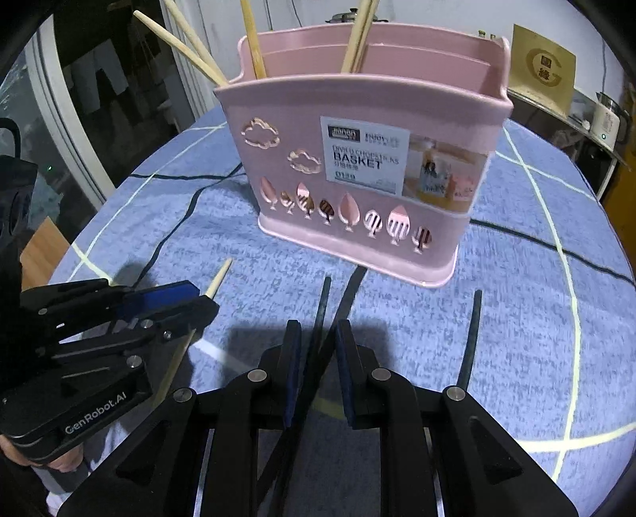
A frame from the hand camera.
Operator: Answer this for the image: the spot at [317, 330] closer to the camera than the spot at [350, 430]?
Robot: No.
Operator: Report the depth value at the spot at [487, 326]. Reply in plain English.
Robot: Looks like 11.2cm.
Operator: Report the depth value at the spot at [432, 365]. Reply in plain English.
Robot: That's 10.8cm.
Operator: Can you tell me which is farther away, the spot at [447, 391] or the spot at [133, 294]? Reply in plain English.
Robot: That would be the spot at [133, 294].
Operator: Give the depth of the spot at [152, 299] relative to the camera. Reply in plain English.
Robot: Approximately 12.4cm.
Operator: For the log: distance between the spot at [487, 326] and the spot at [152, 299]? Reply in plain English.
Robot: 19.9cm
